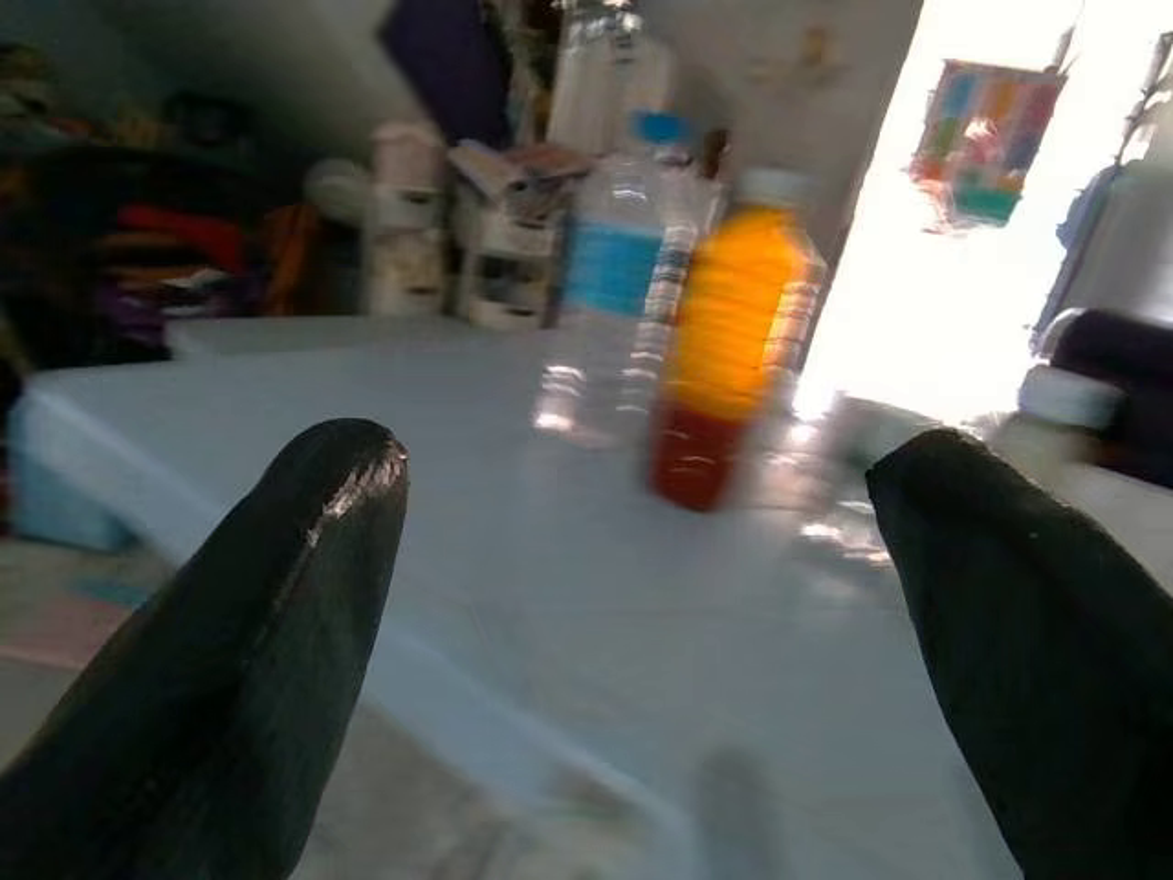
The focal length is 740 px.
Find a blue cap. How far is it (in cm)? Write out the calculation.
Location: (653, 127)
Edge pixels: (633, 128), (688, 128)
Size in the image = 688 - 633 = 55 px
Real size ≈ 3.5 cm
Depth = focal length · real size / size in the image = 740 · 3.5 / 55 = 47.1 cm
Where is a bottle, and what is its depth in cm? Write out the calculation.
Location: (746, 297)
Edge pixels: (699, 510), (776, 169)
Size in the image = √((776 - 699)² + (510 - 169)²) = 350 px
Real size ≈ 19.2 cm
Depth = focal length · real size / size in the image = 740 · 19.2 / 350 = 40.6 cm
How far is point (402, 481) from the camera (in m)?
0.099
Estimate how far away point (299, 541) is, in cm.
7.1
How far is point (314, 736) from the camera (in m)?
0.074
